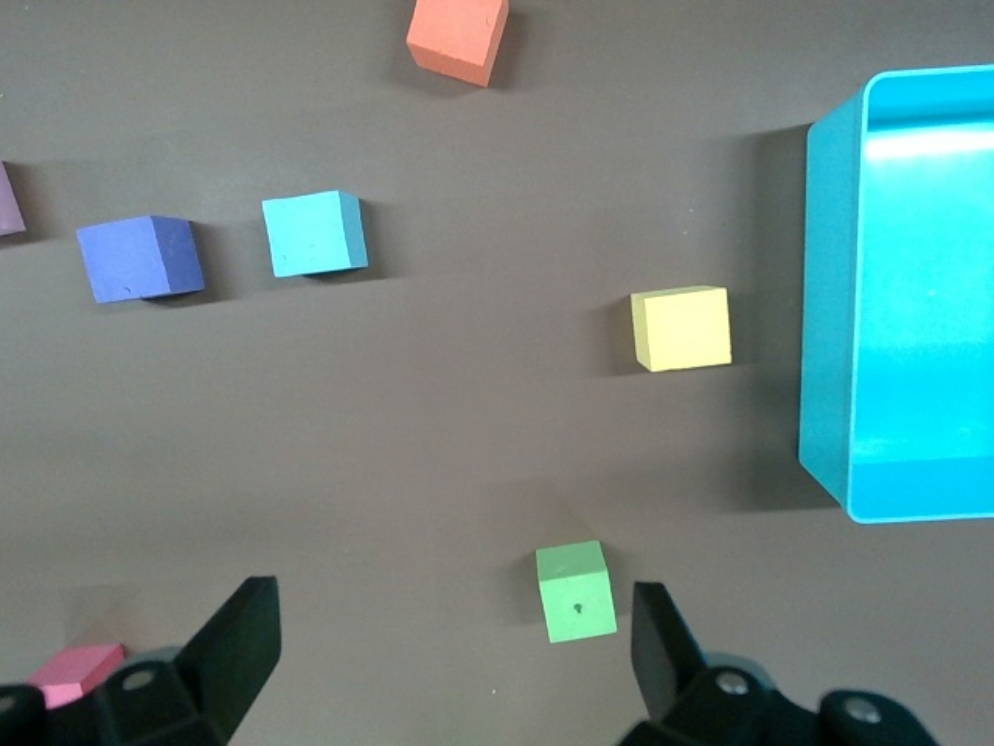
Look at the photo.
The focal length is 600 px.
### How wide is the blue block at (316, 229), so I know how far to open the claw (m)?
It measures about 0.071 m.

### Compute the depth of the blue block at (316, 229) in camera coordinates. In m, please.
It's roughly 0.461 m from the lens.

